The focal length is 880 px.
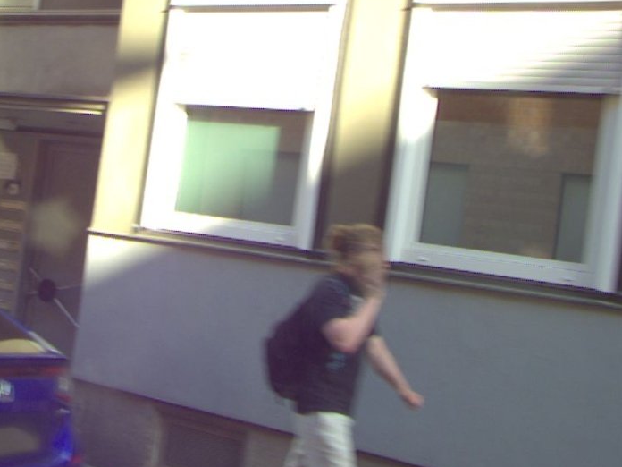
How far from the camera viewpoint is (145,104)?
19.0ft

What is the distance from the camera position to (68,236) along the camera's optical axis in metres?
6.93

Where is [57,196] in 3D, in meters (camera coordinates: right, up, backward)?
(-2.07, 0.29, -6.96)

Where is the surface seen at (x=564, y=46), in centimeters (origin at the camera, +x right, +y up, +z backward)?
(128, 94, -490)

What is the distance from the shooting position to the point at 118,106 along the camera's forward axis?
5.81m

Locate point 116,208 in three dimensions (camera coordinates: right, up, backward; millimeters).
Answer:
(-1305, 162, -5774)

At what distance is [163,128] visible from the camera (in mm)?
5730

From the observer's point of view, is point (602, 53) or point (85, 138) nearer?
point (602, 53)

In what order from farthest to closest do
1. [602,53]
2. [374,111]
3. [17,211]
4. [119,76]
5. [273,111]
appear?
[17,211]
[119,76]
[273,111]
[374,111]
[602,53]

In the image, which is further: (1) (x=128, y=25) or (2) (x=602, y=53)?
(1) (x=128, y=25)

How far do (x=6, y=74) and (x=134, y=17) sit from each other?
1.88 metres

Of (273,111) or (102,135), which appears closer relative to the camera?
(273,111)

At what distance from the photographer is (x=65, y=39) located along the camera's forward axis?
22.7 ft

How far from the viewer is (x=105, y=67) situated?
6774mm

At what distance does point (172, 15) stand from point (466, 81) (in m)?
1.94

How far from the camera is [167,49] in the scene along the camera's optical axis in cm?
568

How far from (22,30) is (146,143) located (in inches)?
85.3

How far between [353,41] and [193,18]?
112 centimetres

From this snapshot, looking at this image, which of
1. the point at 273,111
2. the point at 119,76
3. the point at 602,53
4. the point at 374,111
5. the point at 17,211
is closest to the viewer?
the point at 602,53

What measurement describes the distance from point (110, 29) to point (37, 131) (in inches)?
40.3

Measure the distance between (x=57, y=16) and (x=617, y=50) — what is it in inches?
169

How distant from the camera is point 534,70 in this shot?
4.94 m

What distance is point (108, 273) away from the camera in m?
5.76
